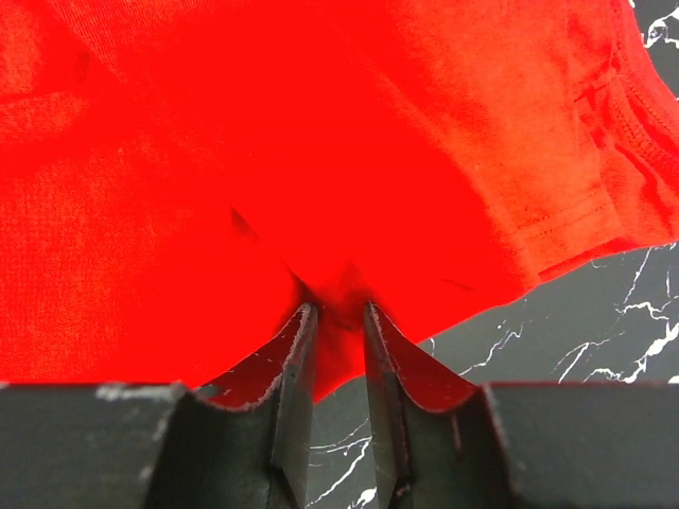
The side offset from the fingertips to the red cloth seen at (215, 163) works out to 3.7 centimeters left.
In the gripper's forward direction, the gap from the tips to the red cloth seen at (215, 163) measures 2.1 centimeters.
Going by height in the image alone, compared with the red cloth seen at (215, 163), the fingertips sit lower.
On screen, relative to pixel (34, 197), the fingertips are lower.
